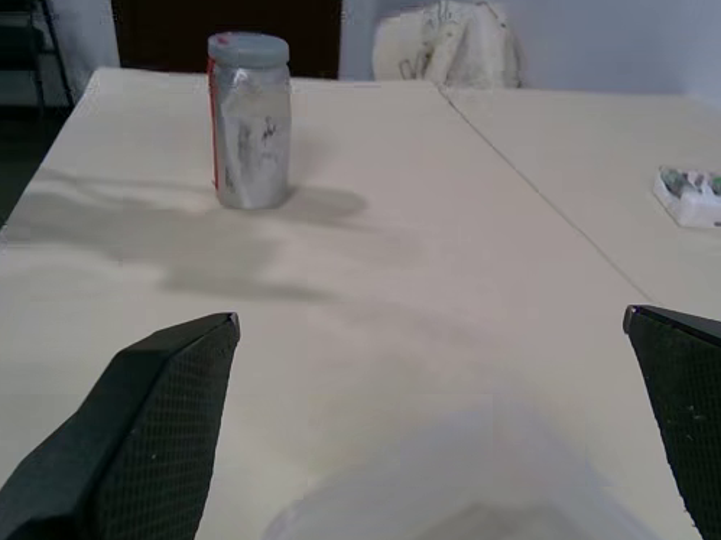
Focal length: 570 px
what is distance between the spot at pixel <256, 140> and the spot at pixel <140, 420>
(in centimeters) Format: JSON
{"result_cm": 33.4}
Between the spot at pixel <291, 162> and the spot at pixel <194, 166>, how far is it (centimeters)? Format: JSON
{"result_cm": 7.9}
Find the depth of the spot at pixel <142, 350>. (in centimeters) Format: JSON
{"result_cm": 7.8}
Depth estimate for the spot at pixel <195, 292>, please. (in centimeters) Format: JSON
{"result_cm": 33.8}
What's the distance between the spot at pixel <460, 133> and the spot at pixel <195, 292> (centimeters)? Format: JSON
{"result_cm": 35.8}
Pick the nearer of the spot at pixel <460, 133> and the spot at pixel <256, 140>. Format: JSON
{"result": "spot at pixel <256, 140>"}
